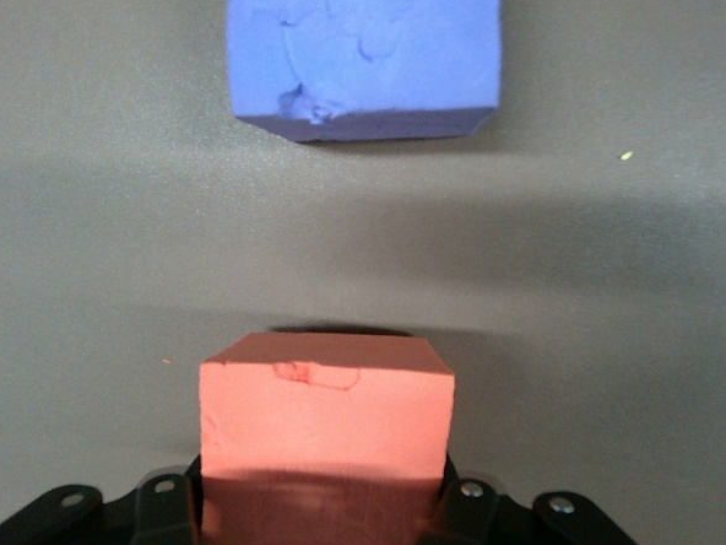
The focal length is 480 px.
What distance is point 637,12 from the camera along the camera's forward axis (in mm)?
149

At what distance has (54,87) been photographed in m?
0.17

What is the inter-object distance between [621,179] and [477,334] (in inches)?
2.79

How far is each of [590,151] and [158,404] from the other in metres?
0.19

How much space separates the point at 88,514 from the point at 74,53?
0.504 ft

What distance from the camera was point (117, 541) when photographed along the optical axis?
0.332 feet

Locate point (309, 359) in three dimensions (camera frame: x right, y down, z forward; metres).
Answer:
(-0.014, 0.023, 0.125)

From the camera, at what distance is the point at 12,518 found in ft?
0.32

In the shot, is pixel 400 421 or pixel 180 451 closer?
pixel 400 421

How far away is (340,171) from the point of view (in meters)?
0.17

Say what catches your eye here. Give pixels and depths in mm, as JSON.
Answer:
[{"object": "orange block", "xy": [326, 443], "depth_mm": 122}, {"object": "purple-blue cube", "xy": [363, 49], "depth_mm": 105}]

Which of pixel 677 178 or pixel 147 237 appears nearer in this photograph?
pixel 677 178

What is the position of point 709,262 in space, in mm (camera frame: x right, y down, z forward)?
(117, -4, 160)

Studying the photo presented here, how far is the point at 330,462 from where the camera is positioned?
0.12 meters

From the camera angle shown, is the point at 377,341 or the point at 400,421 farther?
the point at 377,341

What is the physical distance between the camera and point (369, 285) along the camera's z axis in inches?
6.82

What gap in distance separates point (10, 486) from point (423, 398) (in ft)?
0.66

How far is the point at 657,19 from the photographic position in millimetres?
149
